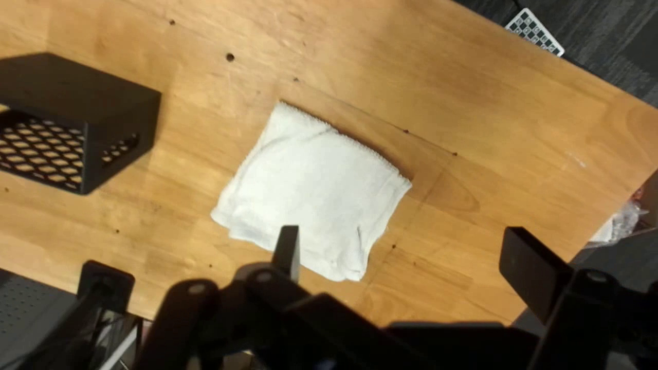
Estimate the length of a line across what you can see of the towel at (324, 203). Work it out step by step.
True size ≈ 20.2 cm
Edges: (243, 161), (381, 234)
Apparent size = √((381 - 243)² + (234 - 161)²) = 156 px
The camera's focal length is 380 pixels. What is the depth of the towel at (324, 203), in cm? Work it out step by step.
Depth = focal length × true size / apparent size = 380 × 20.2 / 156 = 49.2 cm
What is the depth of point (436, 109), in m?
0.440
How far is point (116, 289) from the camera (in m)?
0.565
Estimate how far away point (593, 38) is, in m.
1.181
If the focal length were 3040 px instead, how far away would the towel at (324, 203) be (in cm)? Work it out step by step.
Depth = focal length × true size / apparent size = 3040 × 20.2 / 156 = 393.6 cm
